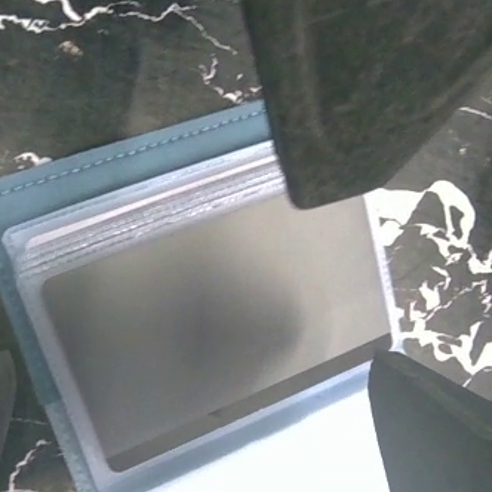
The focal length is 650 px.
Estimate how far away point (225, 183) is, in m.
0.159
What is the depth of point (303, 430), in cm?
17.7
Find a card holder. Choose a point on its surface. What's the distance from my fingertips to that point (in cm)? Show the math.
Where the fingertips would meet: pixel (164, 357), depth ≈ 14.9 cm
Card holder: pixel (199, 295), depth ≈ 16.0 cm
Forward = object depth − fingertip depth = 16.0 − 14.9 = 1.1 cm
Right of the fingertips ≈ 0.8 cm
Down from the fingertips ≈ -1.4 cm
Straight-line distance = √(forward² + right² + down²) = √(1.1² + 0.8² + (-1.4)²) = 2.0 cm
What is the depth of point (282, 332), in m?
0.170
